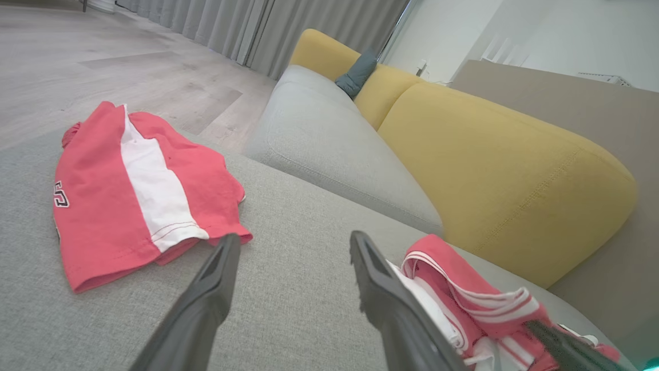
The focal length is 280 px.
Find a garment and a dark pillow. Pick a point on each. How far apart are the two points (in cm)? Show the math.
Garment: at (149, 194), depth ≈ 22.5 cm
Dark pillow: at (352, 80), depth ≈ 229.6 cm
Offset across the image ≈ 126.9 cm
Depth offset = 229.6 − 22.5 = 207.1 cm
Total distance = √(offset across the image² + depth offset²) = √(126.9² + 207.1²) = 242.9 cm
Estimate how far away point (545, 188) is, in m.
0.61
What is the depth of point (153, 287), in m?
0.20
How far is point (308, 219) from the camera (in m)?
0.36
